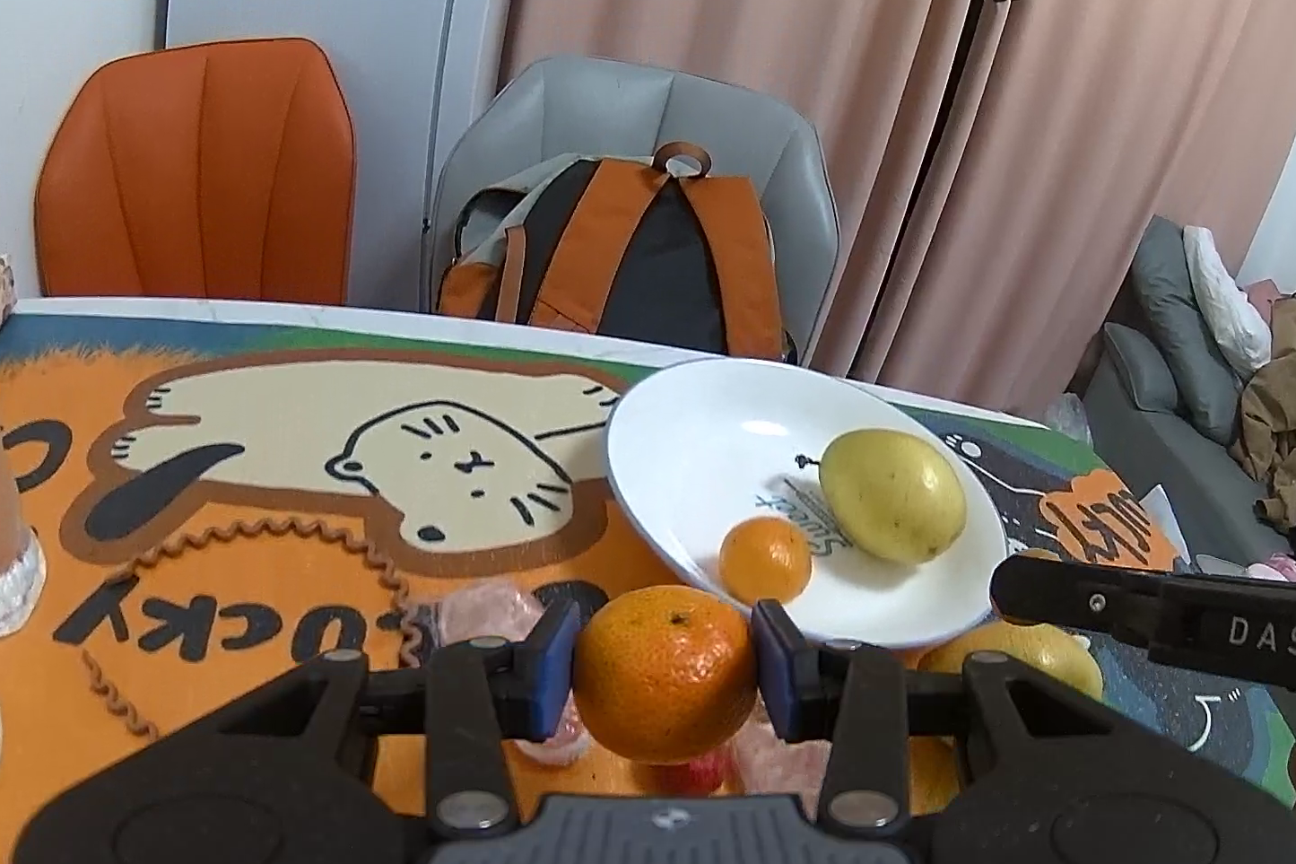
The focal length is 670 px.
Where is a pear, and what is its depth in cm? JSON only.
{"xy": [891, 491], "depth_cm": 29.5}
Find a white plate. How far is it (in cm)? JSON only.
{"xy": [708, 438], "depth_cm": 36.6}
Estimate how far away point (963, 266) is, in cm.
158.9
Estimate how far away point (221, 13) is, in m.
0.670
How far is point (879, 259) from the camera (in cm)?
155.1
